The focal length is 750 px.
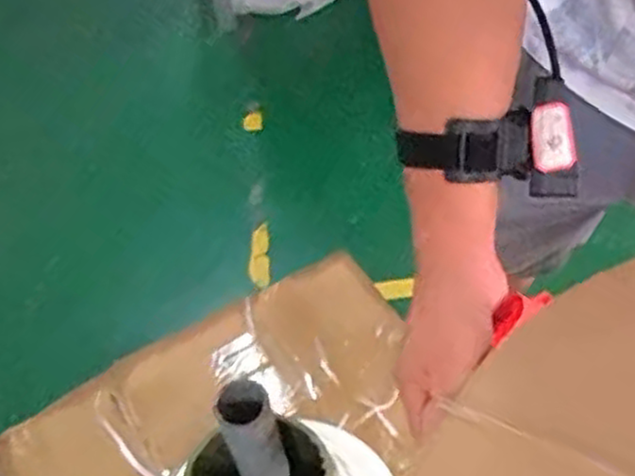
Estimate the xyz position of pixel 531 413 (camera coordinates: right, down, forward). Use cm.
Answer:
(11.3, 9.3, 39.2)

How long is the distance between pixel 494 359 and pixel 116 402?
0.58m

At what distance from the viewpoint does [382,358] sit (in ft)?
2.94

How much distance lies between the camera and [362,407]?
852mm

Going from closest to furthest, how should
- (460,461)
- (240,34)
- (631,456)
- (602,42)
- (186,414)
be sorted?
(631,456) < (460,461) < (602,42) < (186,414) < (240,34)

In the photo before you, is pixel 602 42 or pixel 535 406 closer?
pixel 535 406

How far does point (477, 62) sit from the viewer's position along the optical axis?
0.43m

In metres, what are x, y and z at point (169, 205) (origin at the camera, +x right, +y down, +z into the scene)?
(-0.360, -0.078, 1.861)

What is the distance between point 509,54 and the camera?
427 millimetres

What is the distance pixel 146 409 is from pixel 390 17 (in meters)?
0.61

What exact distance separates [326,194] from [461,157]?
103.0 cm

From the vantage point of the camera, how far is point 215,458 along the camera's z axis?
56.2 centimetres

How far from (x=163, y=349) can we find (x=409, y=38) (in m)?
0.61

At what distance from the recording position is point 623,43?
45.1 centimetres

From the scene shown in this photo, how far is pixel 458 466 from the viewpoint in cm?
40.5

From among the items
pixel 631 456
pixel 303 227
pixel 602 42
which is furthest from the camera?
pixel 303 227

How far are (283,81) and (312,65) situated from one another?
0.256 ft

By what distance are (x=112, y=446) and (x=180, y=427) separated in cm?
9.1

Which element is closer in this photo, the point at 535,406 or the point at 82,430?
the point at 535,406

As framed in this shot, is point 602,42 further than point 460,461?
Yes

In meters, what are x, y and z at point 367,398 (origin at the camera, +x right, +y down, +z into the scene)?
(0.058, 0.184, 0.862)

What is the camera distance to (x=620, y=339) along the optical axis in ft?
1.26

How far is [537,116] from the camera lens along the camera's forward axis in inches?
16.95
